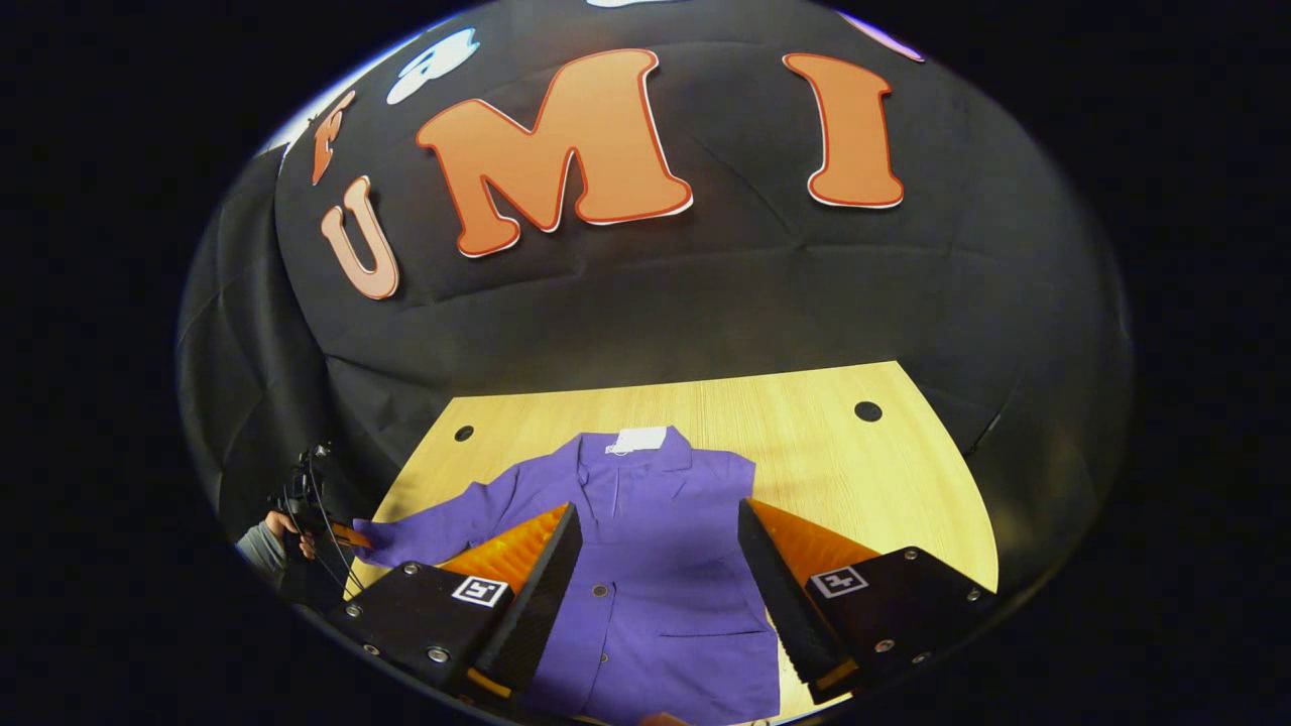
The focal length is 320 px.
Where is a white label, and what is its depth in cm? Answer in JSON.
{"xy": [639, 438], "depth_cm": 54.6}
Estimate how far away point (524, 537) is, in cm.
10.8
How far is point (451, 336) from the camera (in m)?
0.596
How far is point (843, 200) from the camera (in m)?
0.319
